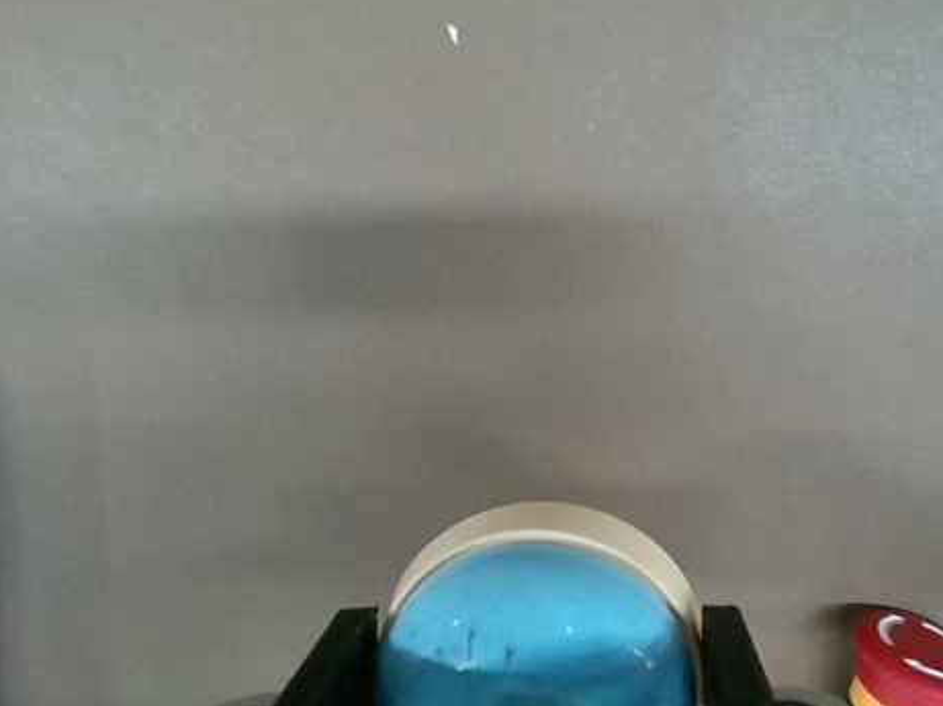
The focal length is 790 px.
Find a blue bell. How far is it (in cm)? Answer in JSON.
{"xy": [539, 678], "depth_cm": 12.3}
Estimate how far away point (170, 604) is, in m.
0.26
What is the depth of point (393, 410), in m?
0.24
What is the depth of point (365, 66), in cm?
21.9
